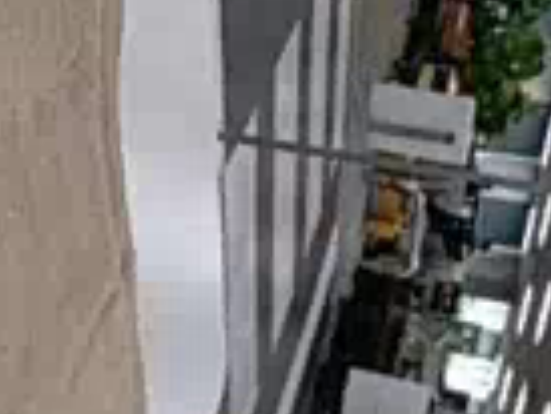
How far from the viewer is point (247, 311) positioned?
502.1 cm

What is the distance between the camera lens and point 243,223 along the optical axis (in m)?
4.574

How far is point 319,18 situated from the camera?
5.811 meters

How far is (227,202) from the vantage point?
163.80 inches

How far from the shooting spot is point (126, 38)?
43.0 centimetres

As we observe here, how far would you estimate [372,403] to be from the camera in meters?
8.786

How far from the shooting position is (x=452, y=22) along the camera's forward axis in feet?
42.440

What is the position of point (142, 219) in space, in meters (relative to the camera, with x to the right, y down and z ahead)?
(-0.077, 0.007, 0.500)

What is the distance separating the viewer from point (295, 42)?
5192 mm

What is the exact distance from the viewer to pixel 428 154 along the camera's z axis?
26.509 feet
